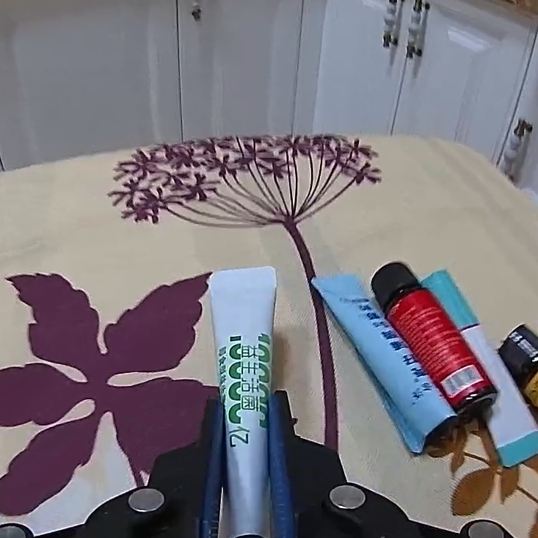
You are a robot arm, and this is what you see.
Suppose a hand passes sideways just in front of the lens, blocking the white tube at (240, 293) earlier than the light-blue tube at (420, 412). From which side, right or left, did it enter?

left

Leave the rightmost of the two items and take the other. Which one gets taken, the light-blue tube at (420, 412) or the white tube at (240, 293)?

the white tube

